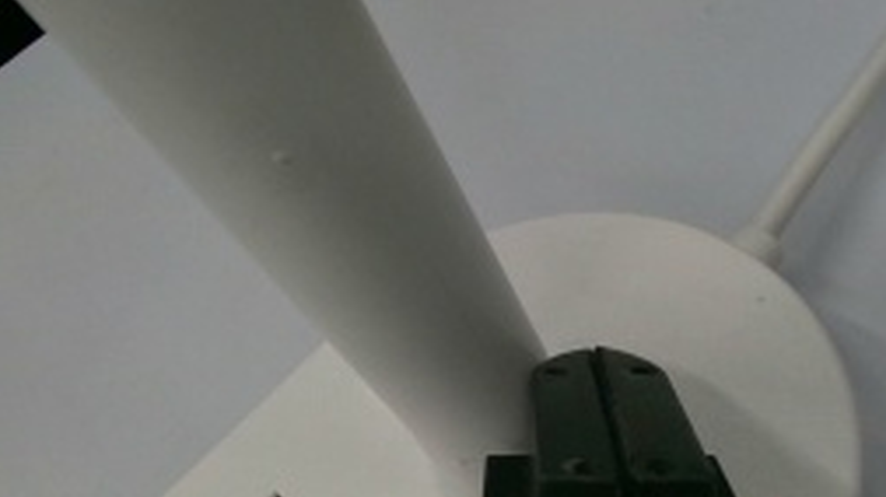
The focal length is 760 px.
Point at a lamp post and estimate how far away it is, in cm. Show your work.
Pixel: (302, 166)
Endpoints: (221, 218), (395, 66)
Span in the image = sqrt((395 - 221)^2 + (218 - 66)^2) = 231 px
Real span ≈ 2.0 cm
Depth = focal length * real span / span in the image = 760 * 2.0 / 231 = 6.6 cm
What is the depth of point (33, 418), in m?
0.22
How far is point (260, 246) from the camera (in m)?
0.07
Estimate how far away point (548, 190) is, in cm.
19.6
